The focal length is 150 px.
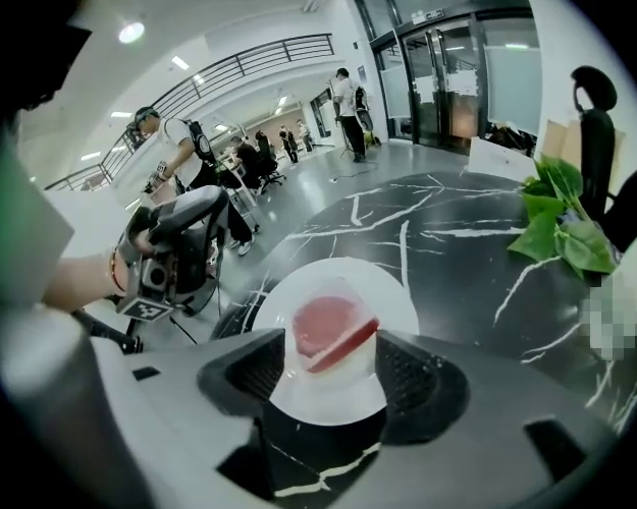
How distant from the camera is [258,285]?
0.683 ft

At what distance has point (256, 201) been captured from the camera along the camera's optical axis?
9.127 feet

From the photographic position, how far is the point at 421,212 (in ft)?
0.681

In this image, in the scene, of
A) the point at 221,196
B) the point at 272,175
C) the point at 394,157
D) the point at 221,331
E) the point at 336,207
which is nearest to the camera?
the point at 221,196

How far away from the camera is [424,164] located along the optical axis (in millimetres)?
1979

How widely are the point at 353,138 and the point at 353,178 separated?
107.3cm

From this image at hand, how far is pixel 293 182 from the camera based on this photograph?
286.4 cm

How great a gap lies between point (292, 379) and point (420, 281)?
151mm

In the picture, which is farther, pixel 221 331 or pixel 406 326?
pixel 221 331

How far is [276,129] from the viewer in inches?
191.26

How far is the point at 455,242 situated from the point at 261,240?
1.761 metres

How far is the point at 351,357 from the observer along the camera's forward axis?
0.350ft

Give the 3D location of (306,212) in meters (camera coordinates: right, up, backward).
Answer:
(-0.151, 0.520, -1.854)

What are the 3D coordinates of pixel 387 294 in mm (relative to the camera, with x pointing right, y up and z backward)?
(64, -37, -132)

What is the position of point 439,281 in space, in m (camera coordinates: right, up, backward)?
(0.123, -0.028, -0.131)

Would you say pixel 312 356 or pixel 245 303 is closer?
pixel 312 356

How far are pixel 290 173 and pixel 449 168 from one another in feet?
10.622

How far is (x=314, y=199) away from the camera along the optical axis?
2036mm

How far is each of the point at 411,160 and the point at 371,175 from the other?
3.159 ft

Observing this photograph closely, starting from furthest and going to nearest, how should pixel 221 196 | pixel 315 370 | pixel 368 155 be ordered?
pixel 368 155 → pixel 221 196 → pixel 315 370

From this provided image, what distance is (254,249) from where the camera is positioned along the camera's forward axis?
162.9 cm

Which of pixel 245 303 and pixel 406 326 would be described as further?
pixel 245 303

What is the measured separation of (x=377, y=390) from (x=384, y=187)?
0.332 metres
